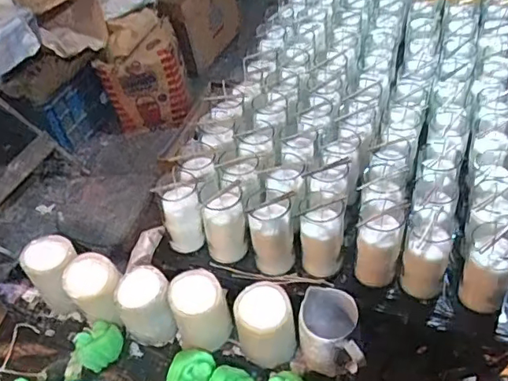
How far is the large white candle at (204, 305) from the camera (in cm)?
81.5
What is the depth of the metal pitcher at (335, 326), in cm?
77.4
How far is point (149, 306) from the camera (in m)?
0.792
